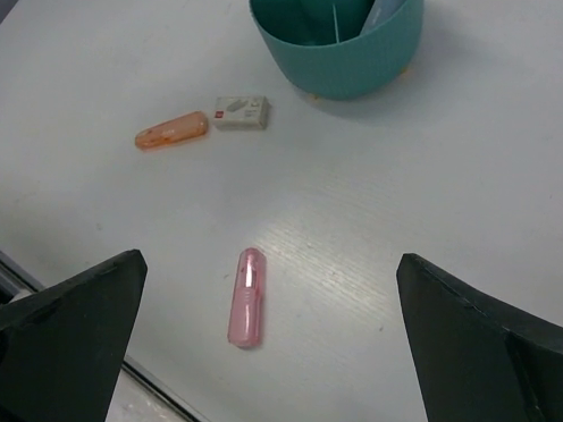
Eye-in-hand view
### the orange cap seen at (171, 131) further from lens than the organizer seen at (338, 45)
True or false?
true

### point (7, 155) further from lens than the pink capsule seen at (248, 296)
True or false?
true

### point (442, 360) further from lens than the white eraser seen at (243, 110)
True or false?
false

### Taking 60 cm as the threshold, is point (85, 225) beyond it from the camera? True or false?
false

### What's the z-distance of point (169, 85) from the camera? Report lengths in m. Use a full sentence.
Measured from the camera, point (169, 85) is 0.514 m away.

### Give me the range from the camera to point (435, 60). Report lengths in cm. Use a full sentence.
The depth of point (435, 60) is 41.9 cm.

